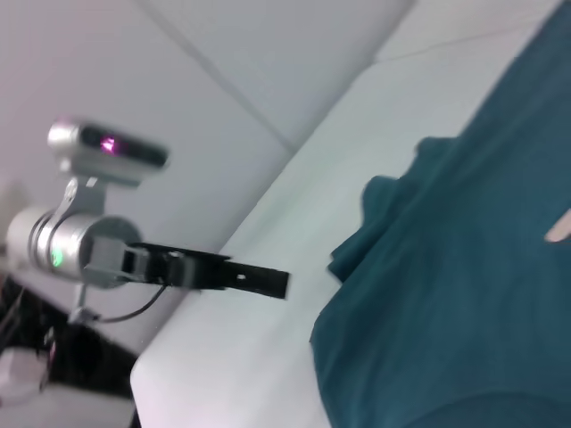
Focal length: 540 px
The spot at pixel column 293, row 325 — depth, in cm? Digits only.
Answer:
53.4
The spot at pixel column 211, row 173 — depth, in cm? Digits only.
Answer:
85.2
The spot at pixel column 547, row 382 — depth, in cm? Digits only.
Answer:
30.0
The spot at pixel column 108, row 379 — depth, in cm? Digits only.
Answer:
204.5
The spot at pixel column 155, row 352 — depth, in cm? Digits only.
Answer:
78.3
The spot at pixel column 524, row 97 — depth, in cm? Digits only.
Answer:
47.0
